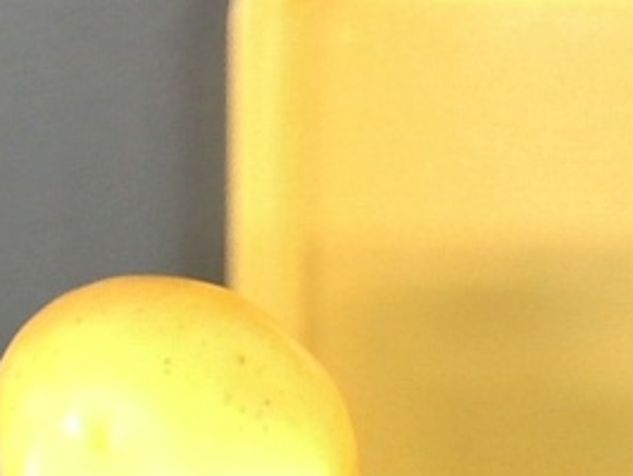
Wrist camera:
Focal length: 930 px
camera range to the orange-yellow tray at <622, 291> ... 338 millimetres
